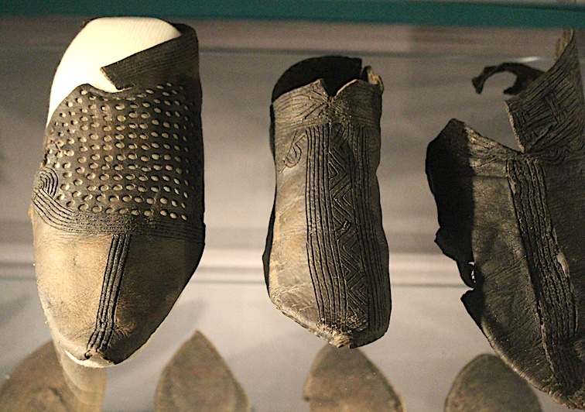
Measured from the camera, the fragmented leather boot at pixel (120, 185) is 56 cm away.
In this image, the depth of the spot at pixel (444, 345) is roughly 71 cm.
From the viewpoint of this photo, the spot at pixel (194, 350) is 70 cm away.
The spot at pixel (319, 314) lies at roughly 54 cm from the camera.
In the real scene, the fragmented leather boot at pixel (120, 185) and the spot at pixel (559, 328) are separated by 27 cm, point to point.
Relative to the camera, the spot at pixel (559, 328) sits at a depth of 57 cm.
